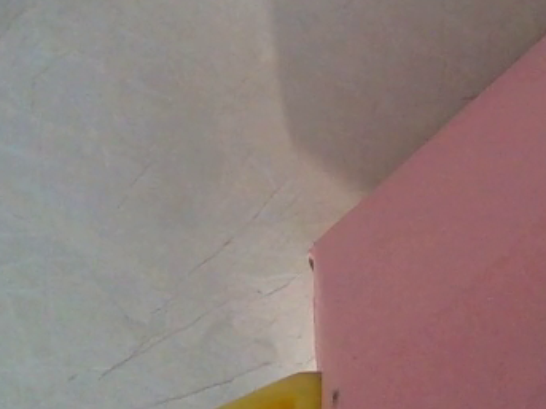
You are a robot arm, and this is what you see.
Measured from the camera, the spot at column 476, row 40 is 19.5 centimeters away.
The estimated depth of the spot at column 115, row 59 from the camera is 18.8 centimeters.
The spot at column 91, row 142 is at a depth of 19.4 centimeters.
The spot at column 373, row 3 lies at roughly 19.0 centimeters from the camera.
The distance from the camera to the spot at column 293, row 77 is 19.4 centimeters.
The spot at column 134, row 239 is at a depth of 20.2 centimeters.
